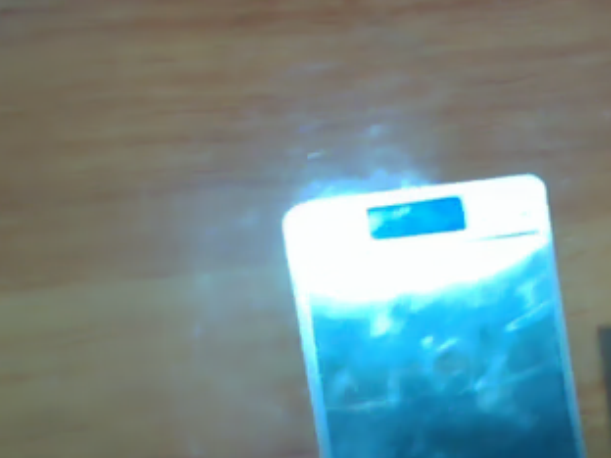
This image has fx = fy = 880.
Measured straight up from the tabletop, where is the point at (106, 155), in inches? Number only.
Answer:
0.0
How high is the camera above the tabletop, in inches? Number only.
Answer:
14.8
